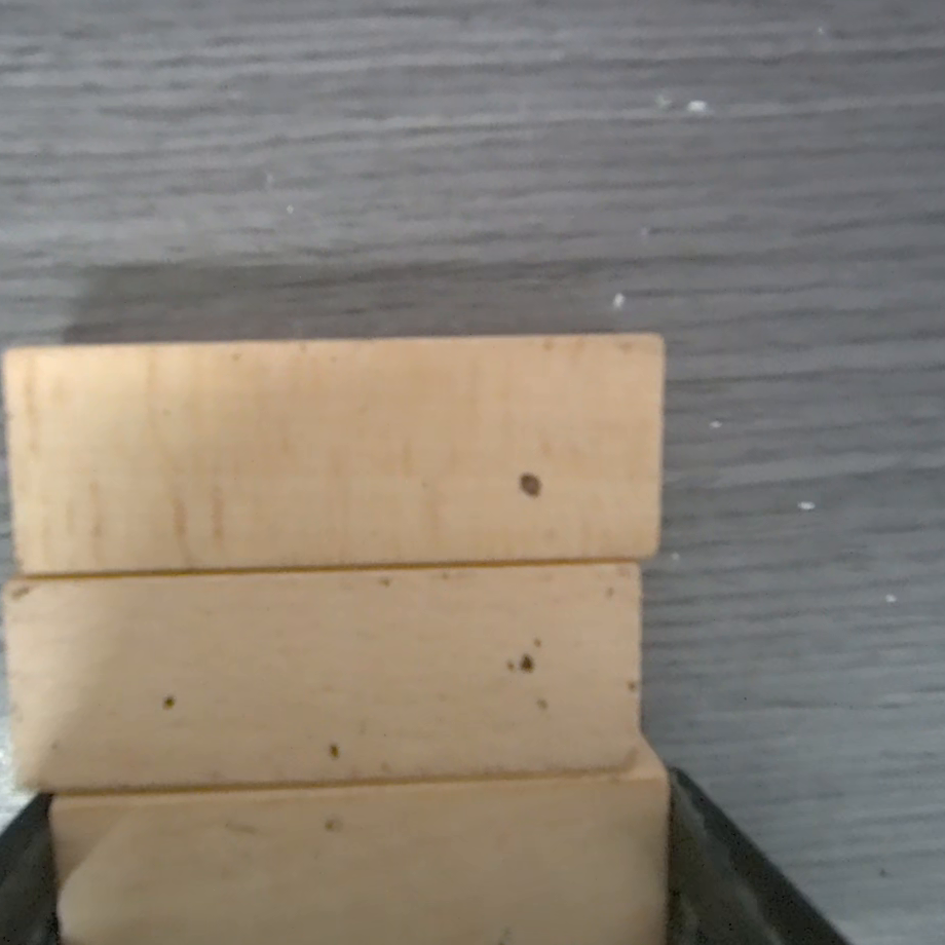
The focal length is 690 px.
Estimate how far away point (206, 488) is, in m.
0.074
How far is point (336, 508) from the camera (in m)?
0.075
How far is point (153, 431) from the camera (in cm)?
7.3
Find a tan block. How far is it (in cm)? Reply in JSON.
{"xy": [408, 450], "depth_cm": 7.5}
